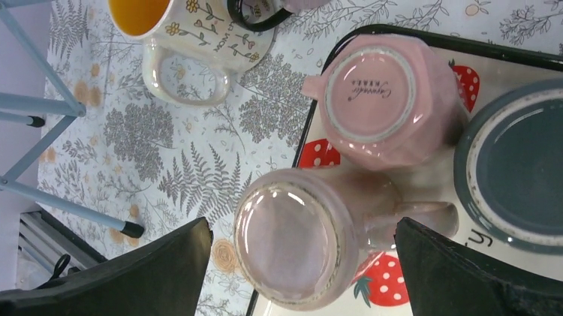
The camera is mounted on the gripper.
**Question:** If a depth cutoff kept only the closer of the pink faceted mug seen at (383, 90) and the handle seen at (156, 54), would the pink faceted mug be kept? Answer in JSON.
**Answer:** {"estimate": "yes"}

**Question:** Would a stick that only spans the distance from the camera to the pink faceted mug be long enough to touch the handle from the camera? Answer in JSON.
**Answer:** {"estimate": "no"}

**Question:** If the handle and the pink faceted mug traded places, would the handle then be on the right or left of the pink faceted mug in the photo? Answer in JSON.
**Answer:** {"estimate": "right"}

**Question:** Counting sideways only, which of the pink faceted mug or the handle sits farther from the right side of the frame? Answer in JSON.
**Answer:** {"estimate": "the handle"}

